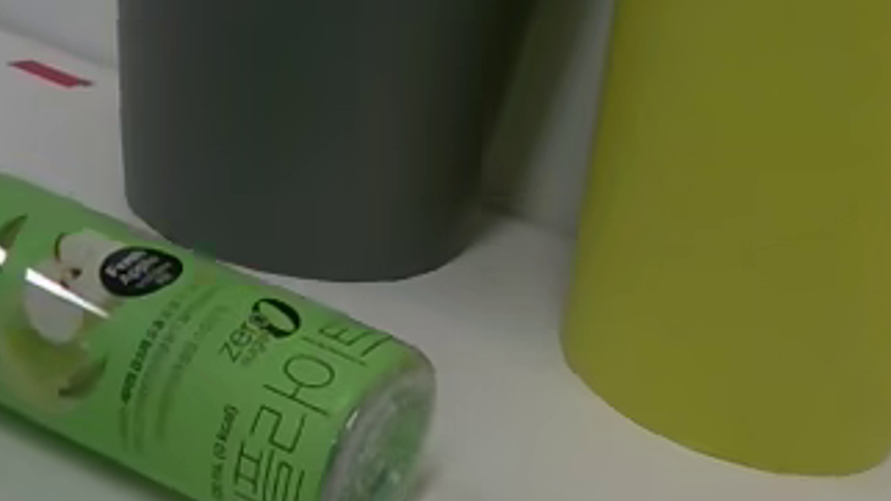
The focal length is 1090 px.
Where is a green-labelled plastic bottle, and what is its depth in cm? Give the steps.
Position in the image: (261, 408)
Edges: (119, 462), (211, 261)
Size in the image = sqrt((211 - 119)**2 + (462 - 261)**2) = 221 px
Real size ~ 6.0 cm
Distance = focal length * real size / size in the image = 1090 * 6.0 / 221 = 29.6 cm
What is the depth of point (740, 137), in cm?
36.2
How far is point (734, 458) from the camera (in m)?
0.418
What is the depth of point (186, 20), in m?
0.412
